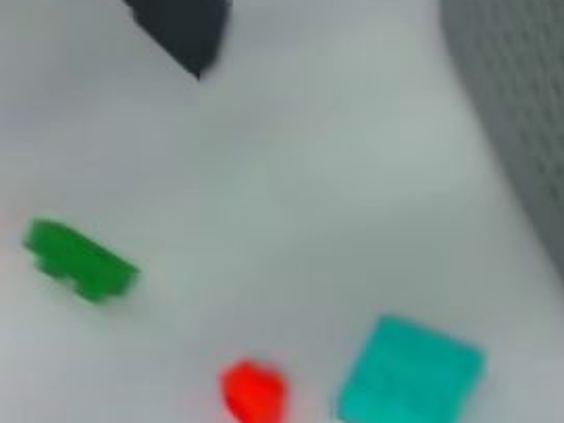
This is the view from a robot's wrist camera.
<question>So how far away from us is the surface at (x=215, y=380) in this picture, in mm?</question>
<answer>356mm</answer>
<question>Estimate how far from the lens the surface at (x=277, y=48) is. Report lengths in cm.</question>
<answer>43.4cm</answer>
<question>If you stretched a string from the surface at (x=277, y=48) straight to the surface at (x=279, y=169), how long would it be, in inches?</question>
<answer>2.1in</answer>
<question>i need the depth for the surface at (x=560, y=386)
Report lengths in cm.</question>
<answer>34.8cm</answer>
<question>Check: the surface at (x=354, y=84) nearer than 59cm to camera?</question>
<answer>yes</answer>
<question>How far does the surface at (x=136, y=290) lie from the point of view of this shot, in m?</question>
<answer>0.377m</answer>
